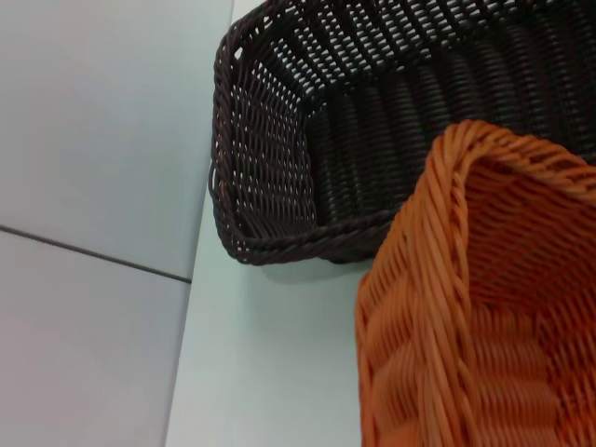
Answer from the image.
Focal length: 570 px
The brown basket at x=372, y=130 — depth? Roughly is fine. The range from the camera to the brown basket at x=372, y=130 is 45 centimeters.
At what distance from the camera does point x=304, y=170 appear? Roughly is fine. Point x=304, y=170 appears at a camera distance of 45 centimeters.
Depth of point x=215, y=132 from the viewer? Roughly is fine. The depth of point x=215, y=132 is 40 centimeters.
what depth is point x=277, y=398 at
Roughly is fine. By my estimate, point x=277, y=398 is 43 centimeters from the camera.
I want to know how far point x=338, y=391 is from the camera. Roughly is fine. In this image, the depth of point x=338, y=391 is roughly 41 centimeters.
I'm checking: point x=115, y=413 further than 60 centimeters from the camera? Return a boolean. False
